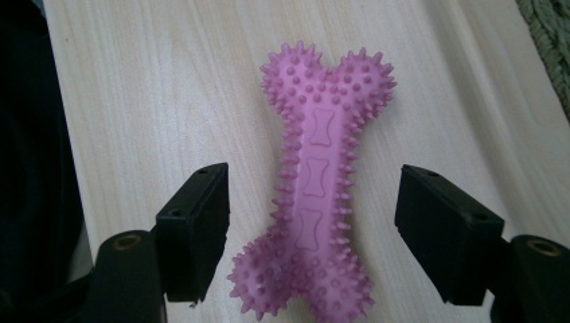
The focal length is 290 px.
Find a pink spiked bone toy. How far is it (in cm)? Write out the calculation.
Pixel: (300, 260)
Opposite edges: (300, 295), (324, 68)
Size in the image = √((324 − 300)² + (295 − 68)²) = 228 px
True size ≈ 9.4 cm
Depth = focal length × true size / size in the image = 290 × 9.4 / 228 = 12.0 cm
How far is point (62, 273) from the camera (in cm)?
21.7
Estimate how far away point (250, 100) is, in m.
0.152
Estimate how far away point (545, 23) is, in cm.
13.8
